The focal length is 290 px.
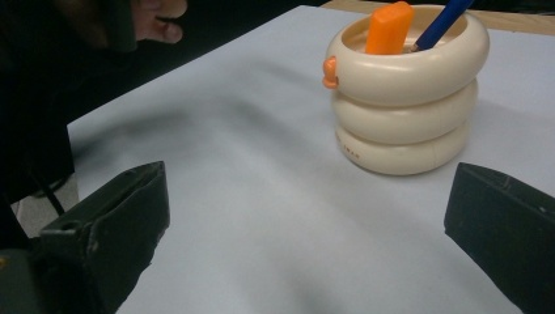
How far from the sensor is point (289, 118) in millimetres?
320

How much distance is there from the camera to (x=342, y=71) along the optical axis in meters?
0.187

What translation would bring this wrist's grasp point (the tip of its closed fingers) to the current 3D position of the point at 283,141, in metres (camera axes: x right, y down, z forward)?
(-0.002, -0.022, 0.180)

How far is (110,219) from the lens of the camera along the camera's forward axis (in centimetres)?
6.2

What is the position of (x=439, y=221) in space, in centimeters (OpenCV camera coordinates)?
(10.9, 4.4, 19.1)

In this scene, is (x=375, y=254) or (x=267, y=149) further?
(x=267, y=149)

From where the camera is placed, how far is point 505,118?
0.788 feet

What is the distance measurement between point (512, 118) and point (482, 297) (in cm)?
16.3

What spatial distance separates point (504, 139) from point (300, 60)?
0.898 feet

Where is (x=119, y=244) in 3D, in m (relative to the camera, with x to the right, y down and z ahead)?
(-0.036, 0.020, 0.065)

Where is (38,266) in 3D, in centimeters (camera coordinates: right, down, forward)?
(-4.6, 2.1, 5.4)

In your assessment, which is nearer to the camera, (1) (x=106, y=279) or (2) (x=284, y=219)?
(1) (x=106, y=279)

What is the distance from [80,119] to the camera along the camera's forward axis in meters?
0.467

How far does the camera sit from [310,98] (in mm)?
339

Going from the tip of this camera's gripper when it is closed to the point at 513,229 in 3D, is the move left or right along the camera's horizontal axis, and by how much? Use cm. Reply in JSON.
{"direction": "right", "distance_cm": 4.4}

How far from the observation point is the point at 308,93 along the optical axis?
34.8 centimetres

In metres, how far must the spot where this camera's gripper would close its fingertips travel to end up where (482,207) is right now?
0.060

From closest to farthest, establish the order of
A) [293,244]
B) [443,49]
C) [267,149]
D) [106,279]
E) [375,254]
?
[106,279], [443,49], [375,254], [293,244], [267,149]

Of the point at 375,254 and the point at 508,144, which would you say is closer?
the point at 375,254

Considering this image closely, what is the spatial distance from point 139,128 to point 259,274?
29.0 centimetres

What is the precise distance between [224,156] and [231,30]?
748 millimetres

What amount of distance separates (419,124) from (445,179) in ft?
0.196

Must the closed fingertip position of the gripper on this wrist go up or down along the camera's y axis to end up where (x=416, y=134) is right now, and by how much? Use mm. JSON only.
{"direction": "up", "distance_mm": 21}

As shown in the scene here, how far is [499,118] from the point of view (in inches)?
9.53

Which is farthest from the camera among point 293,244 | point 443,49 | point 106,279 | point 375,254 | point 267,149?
point 267,149

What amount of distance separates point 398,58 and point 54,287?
17.8 centimetres

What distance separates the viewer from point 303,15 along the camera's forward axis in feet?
1.830
